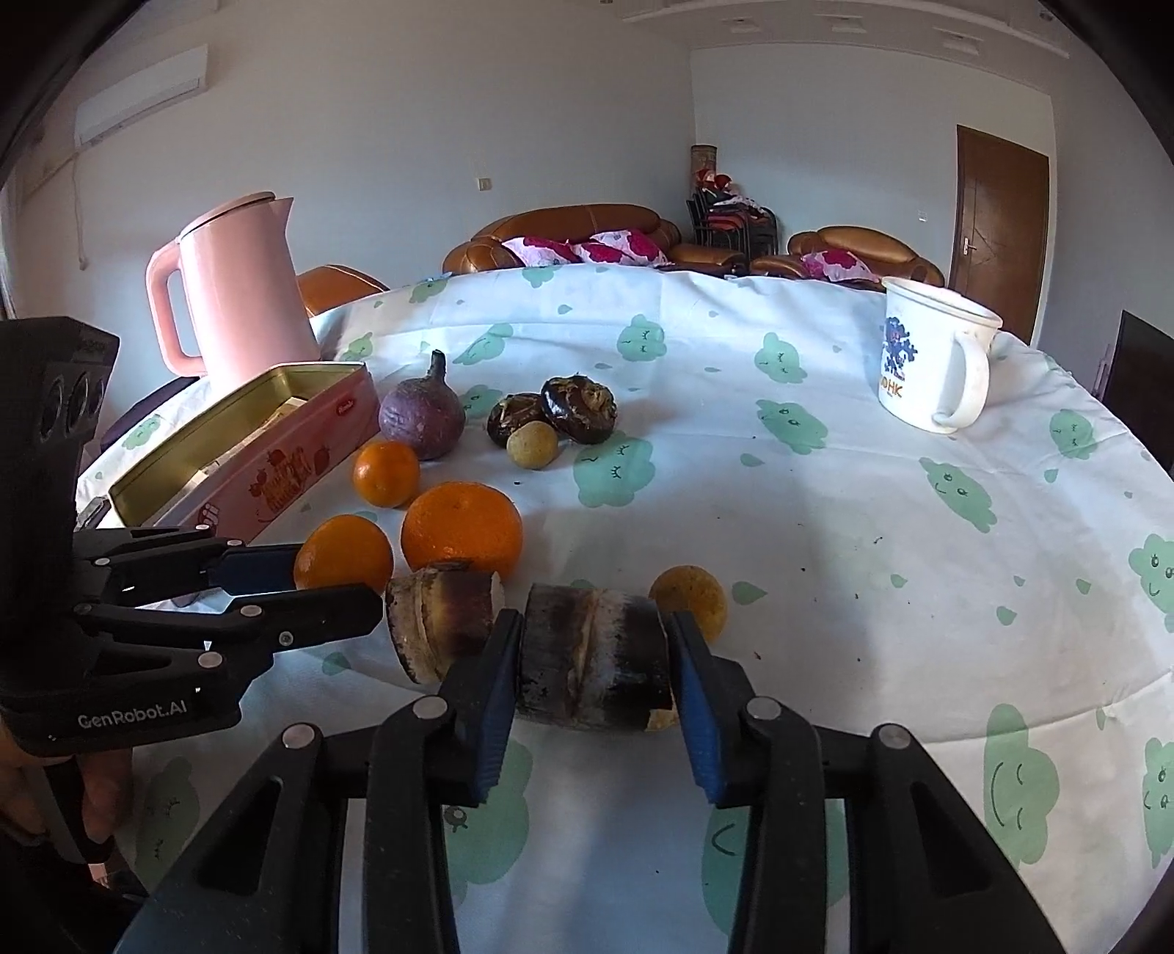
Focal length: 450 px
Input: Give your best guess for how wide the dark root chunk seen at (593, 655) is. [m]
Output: Around 0.034 metres.
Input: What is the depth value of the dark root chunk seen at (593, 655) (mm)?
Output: Around 97 millimetres.
